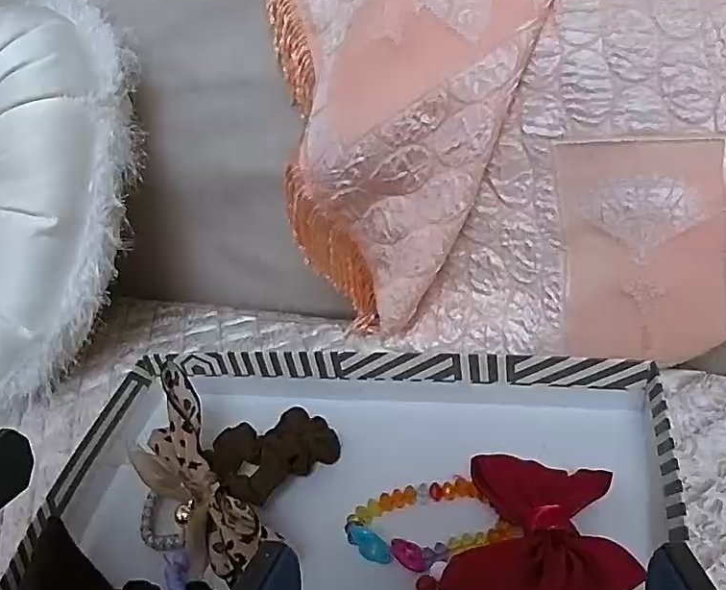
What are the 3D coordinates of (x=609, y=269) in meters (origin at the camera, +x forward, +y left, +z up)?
(0.310, -0.135, 0.017)

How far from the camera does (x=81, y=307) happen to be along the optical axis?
406 mm

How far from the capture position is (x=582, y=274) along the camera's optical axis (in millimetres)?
322

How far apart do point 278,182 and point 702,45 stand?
1.007ft

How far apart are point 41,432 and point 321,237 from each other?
265 millimetres

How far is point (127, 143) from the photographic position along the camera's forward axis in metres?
0.429

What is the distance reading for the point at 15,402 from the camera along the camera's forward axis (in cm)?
43.3

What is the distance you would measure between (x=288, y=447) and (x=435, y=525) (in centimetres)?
9.0

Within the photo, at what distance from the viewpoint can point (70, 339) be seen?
1.361 ft

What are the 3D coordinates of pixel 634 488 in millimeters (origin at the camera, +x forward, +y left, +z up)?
(258, -133, -93)

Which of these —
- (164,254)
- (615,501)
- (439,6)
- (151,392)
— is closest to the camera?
(615,501)

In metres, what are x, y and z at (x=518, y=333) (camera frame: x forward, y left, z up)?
(0.353, -0.094, -0.023)

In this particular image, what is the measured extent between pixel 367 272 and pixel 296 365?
0.323 feet

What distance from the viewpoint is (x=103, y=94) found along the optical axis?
419 millimetres

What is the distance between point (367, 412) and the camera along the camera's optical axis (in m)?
0.343

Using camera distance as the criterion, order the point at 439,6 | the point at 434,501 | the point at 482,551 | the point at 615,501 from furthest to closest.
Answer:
the point at 439,6, the point at 434,501, the point at 615,501, the point at 482,551

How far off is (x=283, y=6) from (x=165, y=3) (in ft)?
0.414

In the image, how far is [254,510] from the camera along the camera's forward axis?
298 millimetres

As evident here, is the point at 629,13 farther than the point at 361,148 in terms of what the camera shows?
No

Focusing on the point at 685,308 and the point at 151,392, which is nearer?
the point at 685,308

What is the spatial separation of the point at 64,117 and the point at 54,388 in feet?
0.711

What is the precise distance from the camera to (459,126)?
32.4cm

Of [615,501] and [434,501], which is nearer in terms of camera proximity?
[615,501]
